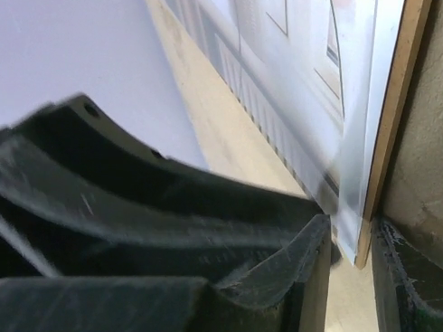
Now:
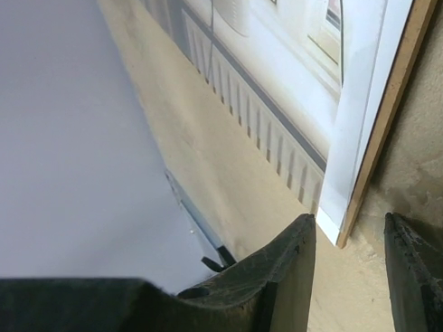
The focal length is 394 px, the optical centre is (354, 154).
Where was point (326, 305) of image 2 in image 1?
[349, 329]
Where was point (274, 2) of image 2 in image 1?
[286, 34]
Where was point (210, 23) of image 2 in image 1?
[238, 48]
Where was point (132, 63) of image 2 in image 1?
[181, 81]
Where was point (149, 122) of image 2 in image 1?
[197, 136]
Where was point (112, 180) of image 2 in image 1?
hidden
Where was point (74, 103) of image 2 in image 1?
[130, 117]
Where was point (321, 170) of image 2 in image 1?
[335, 199]
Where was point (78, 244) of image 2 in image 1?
hidden
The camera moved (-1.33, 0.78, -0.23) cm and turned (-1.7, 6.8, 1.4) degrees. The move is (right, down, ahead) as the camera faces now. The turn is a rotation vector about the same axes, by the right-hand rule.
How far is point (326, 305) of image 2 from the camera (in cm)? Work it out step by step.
In image 1: (349, 329)
Lens distortion: small
Without the rotation = (349, 329) rotated by (1.7, -6.8, -1.4) degrees = (306, 317)
Disparity in x = 306 - 326 = -20 px
Pixels from centre = 306 - 354 = -48 px
Depth = (focal length · move right - pixels from centre · move ahead) / disparity = (394 · (-1.33) - (-48) · (-0.23)) / (-20) = (-524.02 - 11.04) / (-20) = -535.06 / (-20) = 26.8 cm
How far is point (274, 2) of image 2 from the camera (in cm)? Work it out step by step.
In image 1: (286, 34)
Lens distortion: small
Without the rotation = (286, 34) rotated by (1.7, -6.8, -1.4) degrees = (232, 20)
Disparity in x = 232 - 274 = -42 px
Pixels from centre = 232 - 354 = -122 px
Depth = (focal length · move right - pixels from centre · move ahead) / disparity = (394 · (-1.33) - (-122) · (-0.23)) / (-42) = (-524.02 - 28.06) / (-42) = -552.08 / (-42) = 13.1 cm
